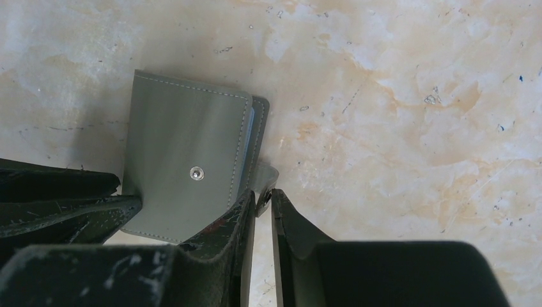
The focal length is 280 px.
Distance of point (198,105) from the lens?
156 mm

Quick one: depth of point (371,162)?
192 mm

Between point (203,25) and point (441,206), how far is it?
208 mm

